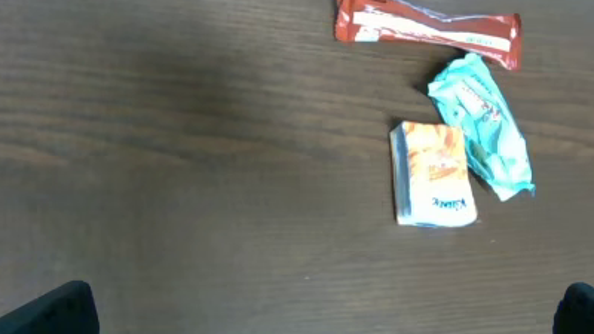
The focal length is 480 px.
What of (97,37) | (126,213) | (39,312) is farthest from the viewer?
(97,37)

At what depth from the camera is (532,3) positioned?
1.511ft

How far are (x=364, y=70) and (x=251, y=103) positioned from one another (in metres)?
0.10

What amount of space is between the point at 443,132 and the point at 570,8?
0.25 m

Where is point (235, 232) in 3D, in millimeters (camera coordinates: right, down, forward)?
(-40, 43, 324)

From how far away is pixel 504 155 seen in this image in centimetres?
34.5

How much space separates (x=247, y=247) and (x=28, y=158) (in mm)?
147

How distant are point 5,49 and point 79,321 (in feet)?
0.98

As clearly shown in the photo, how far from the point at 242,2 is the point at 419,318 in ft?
0.89

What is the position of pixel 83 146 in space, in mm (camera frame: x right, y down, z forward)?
(-137, -14, 319)

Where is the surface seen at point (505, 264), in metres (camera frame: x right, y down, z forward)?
(0.159, 0.074, 0.361)

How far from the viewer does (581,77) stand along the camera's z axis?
1.453ft

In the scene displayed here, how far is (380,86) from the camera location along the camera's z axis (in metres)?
0.39

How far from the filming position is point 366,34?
386 mm

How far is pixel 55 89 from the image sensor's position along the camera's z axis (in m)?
0.33

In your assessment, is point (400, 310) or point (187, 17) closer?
point (400, 310)

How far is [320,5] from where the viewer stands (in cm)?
39.8

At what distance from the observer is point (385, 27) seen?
0.38m

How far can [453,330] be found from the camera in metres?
0.34

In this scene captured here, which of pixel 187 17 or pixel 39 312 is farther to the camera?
pixel 187 17

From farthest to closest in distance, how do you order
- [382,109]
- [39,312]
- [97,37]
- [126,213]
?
1. [382,109]
2. [97,37]
3. [126,213]
4. [39,312]

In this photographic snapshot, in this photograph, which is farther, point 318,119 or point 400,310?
point 318,119

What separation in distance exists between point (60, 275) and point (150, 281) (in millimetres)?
51
